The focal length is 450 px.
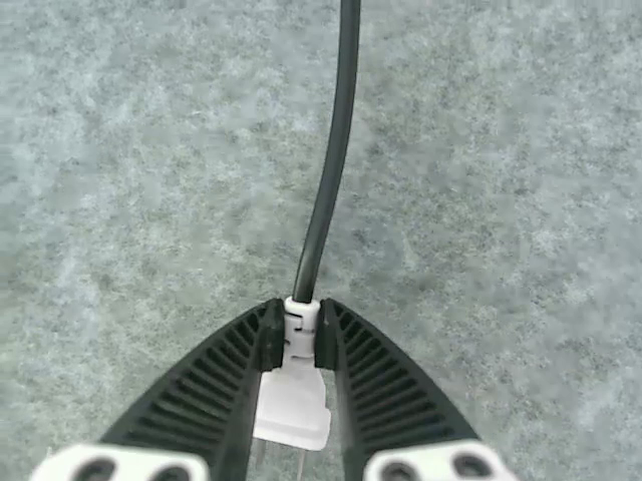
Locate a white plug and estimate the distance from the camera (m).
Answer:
[292, 402], 0.128 m

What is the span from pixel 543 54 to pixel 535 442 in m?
0.15

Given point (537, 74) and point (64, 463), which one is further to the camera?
point (537, 74)

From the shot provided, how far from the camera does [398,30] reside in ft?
0.61

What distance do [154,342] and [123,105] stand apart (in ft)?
0.30

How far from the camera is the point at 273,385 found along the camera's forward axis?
0.13 meters

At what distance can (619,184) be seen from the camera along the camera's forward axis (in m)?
0.18

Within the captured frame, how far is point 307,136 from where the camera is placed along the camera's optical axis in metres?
0.18

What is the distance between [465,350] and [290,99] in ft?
0.39

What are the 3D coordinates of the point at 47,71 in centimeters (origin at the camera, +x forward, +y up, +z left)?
(17.5, 6.6, 11.0)

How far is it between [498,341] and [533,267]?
0.03 m

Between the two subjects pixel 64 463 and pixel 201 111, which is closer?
pixel 64 463

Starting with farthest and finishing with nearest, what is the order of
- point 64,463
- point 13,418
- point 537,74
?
point 537,74
point 13,418
point 64,463

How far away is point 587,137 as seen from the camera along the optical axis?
0.611 feet

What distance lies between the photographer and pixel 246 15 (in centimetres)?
18.2

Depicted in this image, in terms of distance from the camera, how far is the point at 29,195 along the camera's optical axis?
0.554 ft

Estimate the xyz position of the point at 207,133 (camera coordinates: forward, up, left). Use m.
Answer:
(0.175, 0.042, 0.048)

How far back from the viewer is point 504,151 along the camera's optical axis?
0.18 metres
